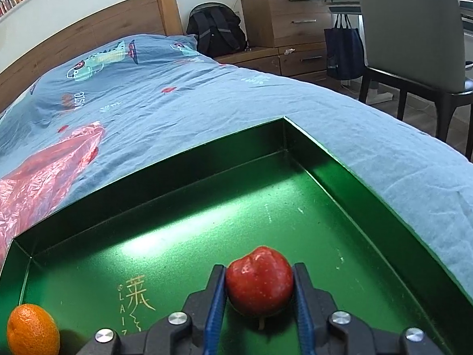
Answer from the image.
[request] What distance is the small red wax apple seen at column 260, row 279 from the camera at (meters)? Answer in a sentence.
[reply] Seen from the camera, the small red wax apple seen at column 260, row 279 lies at a depth of 0.101 meters.
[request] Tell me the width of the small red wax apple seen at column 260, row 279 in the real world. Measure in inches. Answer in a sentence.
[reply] The true width of the small red wax apple seen at column 260, row 279 is 1.2 inches.
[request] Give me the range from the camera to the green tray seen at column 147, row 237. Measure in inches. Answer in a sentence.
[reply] The green tray seen at column 147, row 237 sits 6.7 inches from the camera.
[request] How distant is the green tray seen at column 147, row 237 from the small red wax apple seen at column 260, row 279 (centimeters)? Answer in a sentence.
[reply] The distance from the small red wax apple seen at column 260, row 279 to the green tray seen at column 147, row 237 is 10.8 centimeters.
